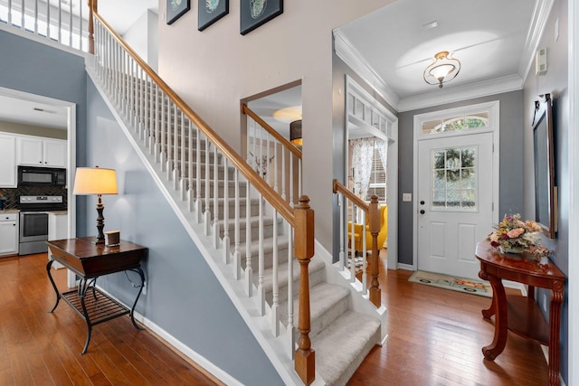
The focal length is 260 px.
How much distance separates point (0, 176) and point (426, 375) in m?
7.24

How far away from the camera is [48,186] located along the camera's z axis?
559 cm

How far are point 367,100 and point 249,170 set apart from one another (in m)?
2.21

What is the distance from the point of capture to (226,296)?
1677mm

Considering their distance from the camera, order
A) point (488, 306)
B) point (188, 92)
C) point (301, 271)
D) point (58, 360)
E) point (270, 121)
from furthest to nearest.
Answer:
point (270, 121)
point (188, 92)
point (488, 306)
point (58, 360)
point (301, 271)

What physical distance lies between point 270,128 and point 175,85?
6.36ft

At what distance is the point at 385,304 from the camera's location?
9.50 feet

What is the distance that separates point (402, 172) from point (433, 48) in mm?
1898

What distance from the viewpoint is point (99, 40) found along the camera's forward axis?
3.43m

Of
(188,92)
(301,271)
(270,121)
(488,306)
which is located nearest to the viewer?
(301,271)

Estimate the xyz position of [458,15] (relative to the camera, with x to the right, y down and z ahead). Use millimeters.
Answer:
(1417, -1489, 2199)

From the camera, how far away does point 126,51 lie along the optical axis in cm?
273

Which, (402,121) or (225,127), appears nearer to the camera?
(225,127)

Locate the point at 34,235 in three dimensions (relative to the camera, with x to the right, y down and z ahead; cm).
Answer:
(-488, 82, 502)

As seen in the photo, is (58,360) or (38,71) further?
(38,71)

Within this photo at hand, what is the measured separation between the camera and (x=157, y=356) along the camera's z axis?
1.98 metres

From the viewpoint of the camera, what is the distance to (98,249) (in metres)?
2.30

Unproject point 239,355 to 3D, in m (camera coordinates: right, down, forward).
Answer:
(-0.31, 1.01, 1.63)

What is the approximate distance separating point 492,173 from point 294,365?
11.6ft

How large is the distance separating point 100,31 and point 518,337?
564cm

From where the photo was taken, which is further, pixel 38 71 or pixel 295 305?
pixel 38 71

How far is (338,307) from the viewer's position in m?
2.19

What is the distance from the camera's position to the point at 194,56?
146 inches
